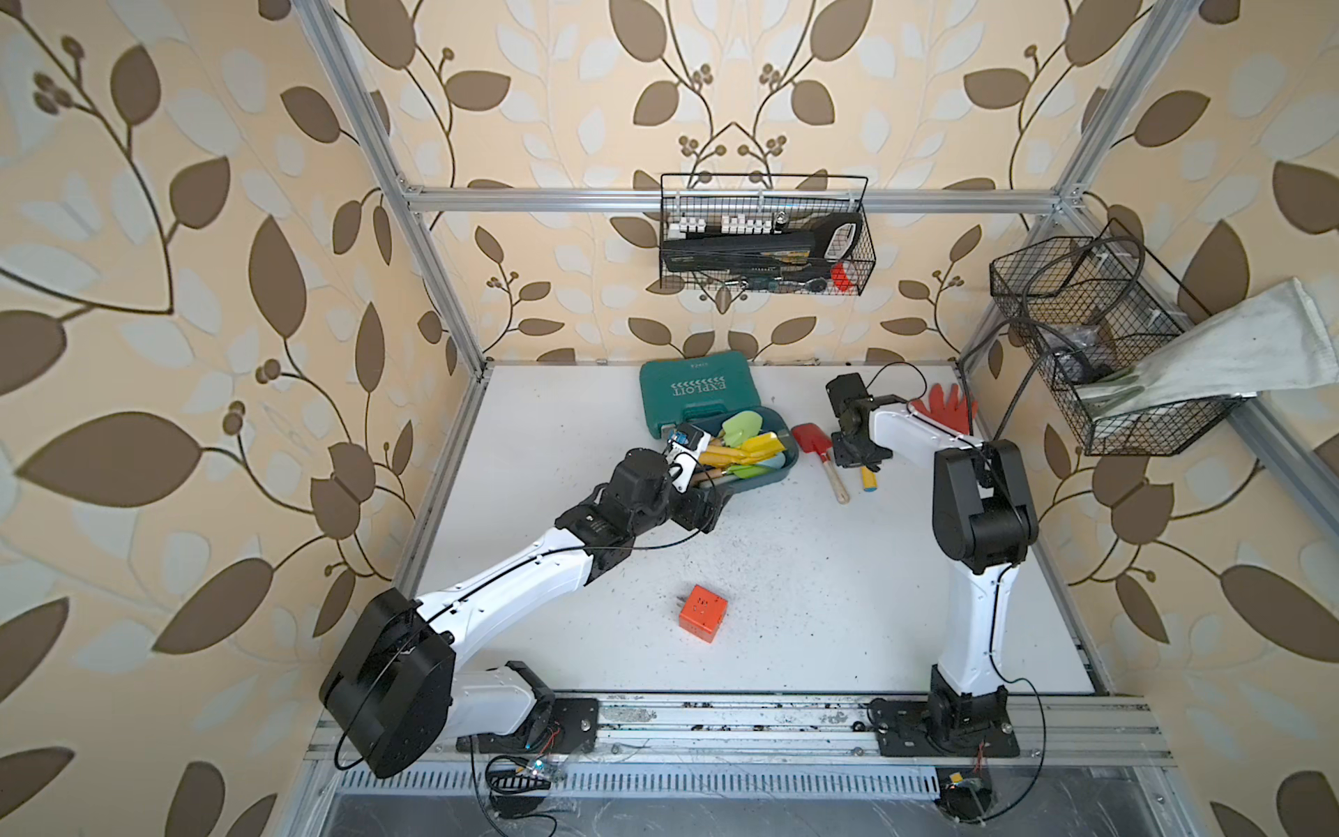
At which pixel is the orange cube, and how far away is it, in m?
(703, 612), 0.808 m
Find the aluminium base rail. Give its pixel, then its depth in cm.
(747, 727), 76.5 cm
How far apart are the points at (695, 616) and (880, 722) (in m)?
0.306
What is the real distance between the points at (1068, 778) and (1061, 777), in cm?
1.0
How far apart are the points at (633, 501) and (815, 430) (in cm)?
59.4
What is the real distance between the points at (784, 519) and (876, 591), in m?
0.199
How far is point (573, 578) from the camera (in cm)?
55.8
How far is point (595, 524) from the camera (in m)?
0.611
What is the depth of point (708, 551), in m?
0.938
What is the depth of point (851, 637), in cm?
84.6
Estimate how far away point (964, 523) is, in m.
0.564
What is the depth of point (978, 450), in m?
0.601
